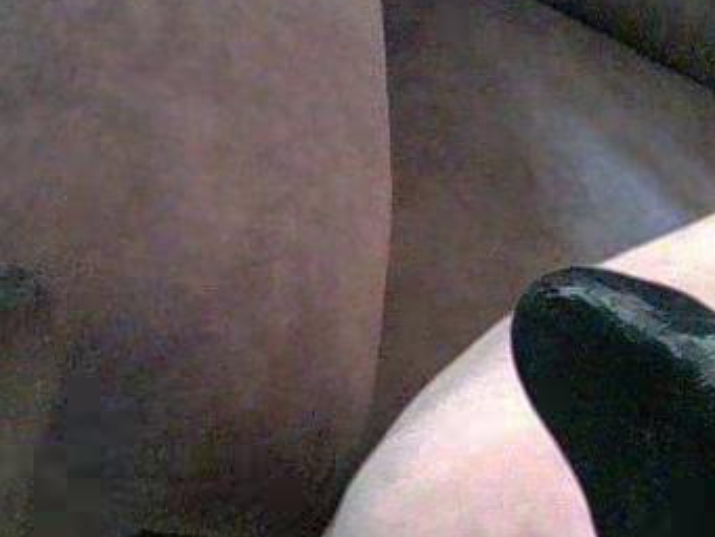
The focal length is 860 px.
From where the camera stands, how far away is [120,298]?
0.251 metres

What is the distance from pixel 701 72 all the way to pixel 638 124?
0.603 feet

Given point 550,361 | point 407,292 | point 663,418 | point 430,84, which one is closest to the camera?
point 663,418

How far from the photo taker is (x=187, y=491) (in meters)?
0.291

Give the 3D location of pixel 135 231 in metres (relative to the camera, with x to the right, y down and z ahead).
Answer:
(-0.070, -0.011, 0.257)

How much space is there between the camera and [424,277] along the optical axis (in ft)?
1.628

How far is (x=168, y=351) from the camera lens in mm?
262

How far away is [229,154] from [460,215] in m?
0.261

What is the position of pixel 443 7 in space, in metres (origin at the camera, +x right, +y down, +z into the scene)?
(0.065, -0.199, 0.649)

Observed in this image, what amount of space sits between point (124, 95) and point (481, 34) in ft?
1.419

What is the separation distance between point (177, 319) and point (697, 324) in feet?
0.663

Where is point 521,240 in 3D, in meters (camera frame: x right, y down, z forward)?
(0.102, -0.018, 0.549)

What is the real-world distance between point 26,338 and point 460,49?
1.883 feet

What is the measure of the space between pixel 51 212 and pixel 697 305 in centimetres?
20.0

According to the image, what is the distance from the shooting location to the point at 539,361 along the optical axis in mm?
102

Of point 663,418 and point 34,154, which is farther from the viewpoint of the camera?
point 34,154

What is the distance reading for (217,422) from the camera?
279 millimetres

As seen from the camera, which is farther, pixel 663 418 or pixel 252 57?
pixel 252 57

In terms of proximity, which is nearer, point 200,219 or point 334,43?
point 200,219

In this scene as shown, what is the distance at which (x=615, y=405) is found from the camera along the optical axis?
8.7 cm

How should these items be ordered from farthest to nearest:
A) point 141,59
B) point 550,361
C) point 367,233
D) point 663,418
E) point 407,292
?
1. point 407,292
2. point 367,233
3. point 141,59
4. point 550,361
5. point 663,418

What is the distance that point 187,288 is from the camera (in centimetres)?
26.7

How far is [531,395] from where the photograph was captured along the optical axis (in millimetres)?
105
